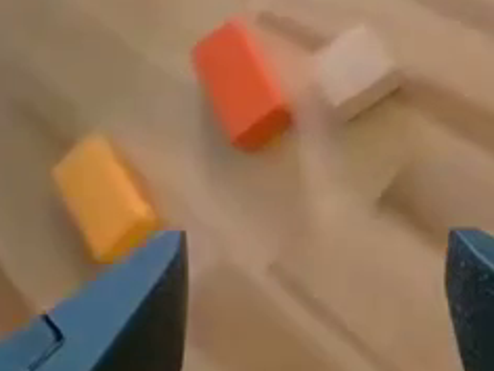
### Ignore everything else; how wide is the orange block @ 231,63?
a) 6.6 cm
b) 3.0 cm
b)

